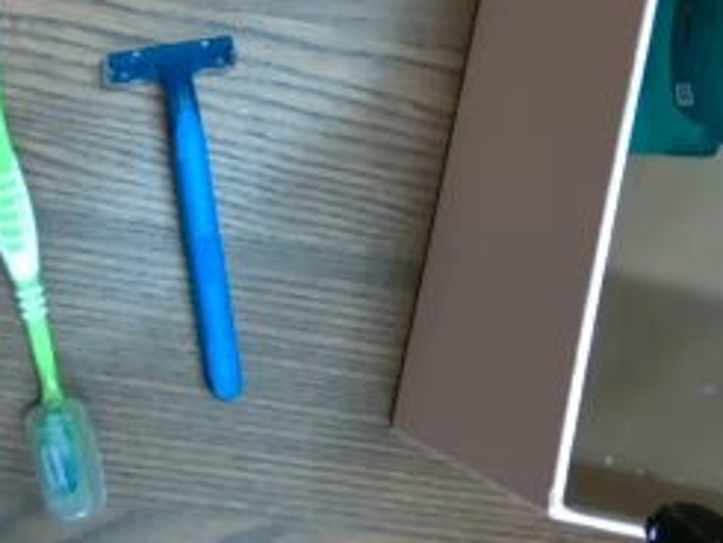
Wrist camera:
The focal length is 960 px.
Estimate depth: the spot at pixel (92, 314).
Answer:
295 millimeters
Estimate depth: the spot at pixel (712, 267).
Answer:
366 millimeters
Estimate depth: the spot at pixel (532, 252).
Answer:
264 millimeters
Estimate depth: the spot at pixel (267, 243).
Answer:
313 millimeters
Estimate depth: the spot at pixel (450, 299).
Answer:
304 millimeters
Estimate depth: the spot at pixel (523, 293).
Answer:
265 millimeters
